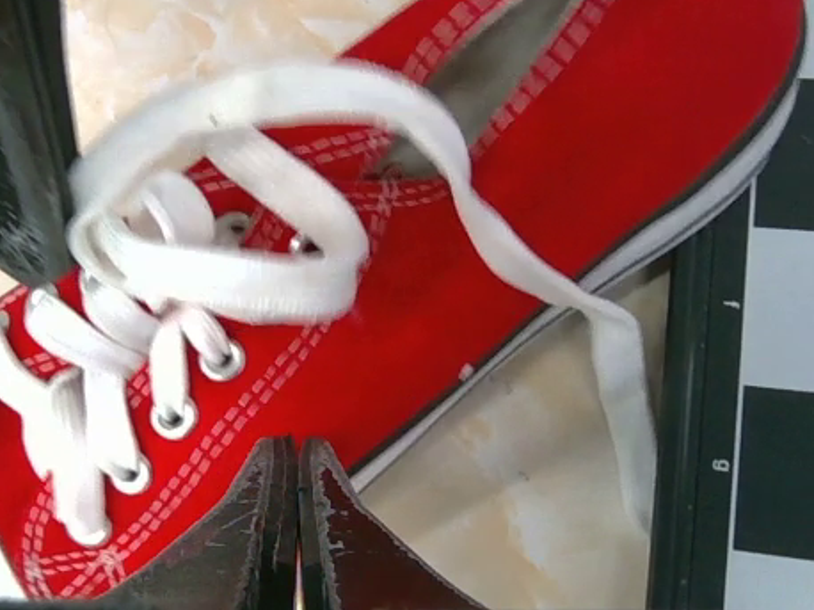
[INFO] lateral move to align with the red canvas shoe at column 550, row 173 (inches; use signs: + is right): +1.9
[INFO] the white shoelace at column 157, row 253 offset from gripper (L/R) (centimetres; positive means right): -2.3
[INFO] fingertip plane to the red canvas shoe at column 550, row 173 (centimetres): 3.7
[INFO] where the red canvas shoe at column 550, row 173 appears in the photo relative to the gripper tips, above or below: above
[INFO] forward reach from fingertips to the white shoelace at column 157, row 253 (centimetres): 1.6
